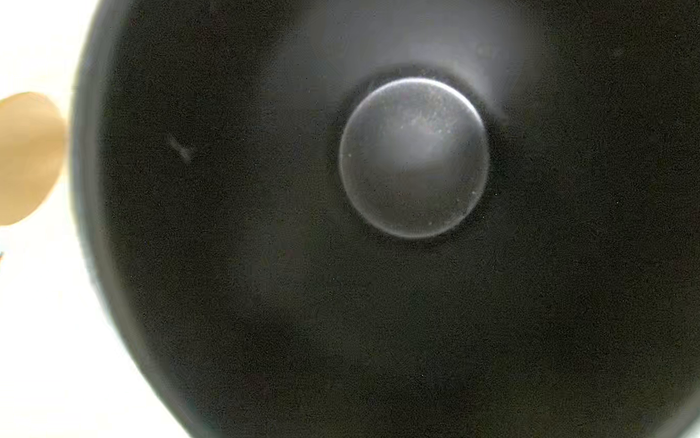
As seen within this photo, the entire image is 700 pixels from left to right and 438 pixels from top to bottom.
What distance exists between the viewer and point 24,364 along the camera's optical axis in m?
0.314

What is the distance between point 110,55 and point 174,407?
54 mm

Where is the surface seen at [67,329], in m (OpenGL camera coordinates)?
(-0.219, -0.079, -0.310)

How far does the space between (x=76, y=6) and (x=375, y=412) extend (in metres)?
0.455

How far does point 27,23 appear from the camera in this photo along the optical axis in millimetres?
367

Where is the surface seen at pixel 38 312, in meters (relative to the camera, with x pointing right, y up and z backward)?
(-0.247, -0.068, -0.318)

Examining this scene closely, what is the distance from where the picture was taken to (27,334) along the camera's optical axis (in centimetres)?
31.7

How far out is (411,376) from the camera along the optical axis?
8.9 cm

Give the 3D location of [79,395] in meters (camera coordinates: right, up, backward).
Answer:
(-0.201, -0.122, -0.300)

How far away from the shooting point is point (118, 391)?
29.3 cm

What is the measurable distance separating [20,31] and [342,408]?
0.484 metres

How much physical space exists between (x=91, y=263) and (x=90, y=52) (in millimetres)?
32

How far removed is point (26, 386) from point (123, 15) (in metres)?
0.359

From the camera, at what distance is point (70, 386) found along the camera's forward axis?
0.993 feet

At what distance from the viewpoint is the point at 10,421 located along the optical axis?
310 mm

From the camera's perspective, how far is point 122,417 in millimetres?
290

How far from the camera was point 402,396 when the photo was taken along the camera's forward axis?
0.084 meters
